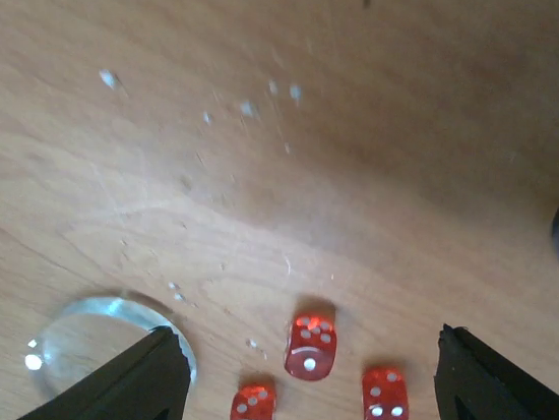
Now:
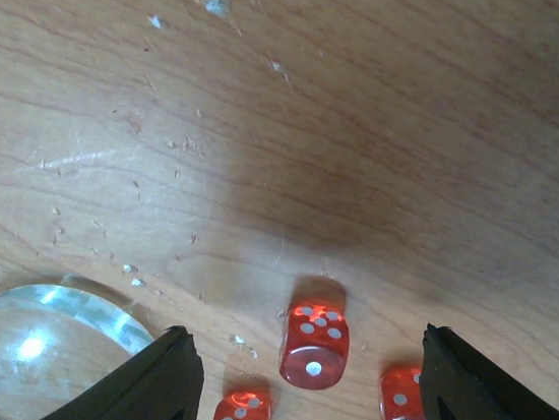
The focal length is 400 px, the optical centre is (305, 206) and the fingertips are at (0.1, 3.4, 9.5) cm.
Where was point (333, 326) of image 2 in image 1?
[325, 333]
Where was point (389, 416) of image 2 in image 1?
[367, 405]
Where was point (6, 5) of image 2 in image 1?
[105, 105]
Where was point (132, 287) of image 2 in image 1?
[174, 300]
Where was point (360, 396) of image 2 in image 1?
[346, 391]
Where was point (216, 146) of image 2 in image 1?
[244, 200]
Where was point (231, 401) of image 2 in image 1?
[245, 392]
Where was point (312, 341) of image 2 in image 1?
[309, 344]
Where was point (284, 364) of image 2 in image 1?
[287, 362]
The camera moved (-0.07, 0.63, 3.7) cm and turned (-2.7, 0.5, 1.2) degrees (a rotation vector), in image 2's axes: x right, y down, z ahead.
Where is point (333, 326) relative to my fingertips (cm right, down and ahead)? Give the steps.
Same point in image 1: (325, 333)
Lens distortion: small, but there's too little parallax to triangulate reliably
Estimated depth ≈ 10.2 cm
Right of the camera = (x - centre x) * depth / focal length = (333 - 305) * 10.2 / 400 = 0.7 cm
Down from the camera = (y - centre y) * depth / focal length = (326 - 206) * 10.2 / 400 = 3.1 cm
From the fingertips = (right, down, depth) - fingertips = (0.7, 3.1, 10.2) - (0.1, 3.4, 9.5) = (0.6, -0.3, 0.7) cm
Would closing now pinch that exact spot? maybe
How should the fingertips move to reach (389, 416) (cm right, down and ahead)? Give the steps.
Same point in image 1: (367, 405)
Lens distortion: small
With the camera's turn undone = (367, 405) rotated by (2.7, -0.5, -1.2) degrees = (366, 381)
Shift in y = 381 - 416 = -35 px
Pixels from centre = 381 - 206 = 175 px
Depth = (focal length * move down - pixels from centre * move ahead) / shift = (400 * 0.63 - 175 * 3.7) / (-35) = (252 - 647.5) / (-35) = -395.5 / (-35) = 11.3 cm
Right of the camera = (x - centre x) * depth / focal length = (389 - 305) * 11.3 / 400 = 2.4 cm
Down from the camera = (y - centre y) * depth / focal length = (416 - 206) * 11.3 / 400 = 5.9 cm
From the fingertips = (right, down, depth) - fingertips = (2.4, 5.9, 11.3) - (0.1, 3.4, 9.5) = (2.3, 2.5, 1.8) cm
Would closing now pinch that exact spot? no
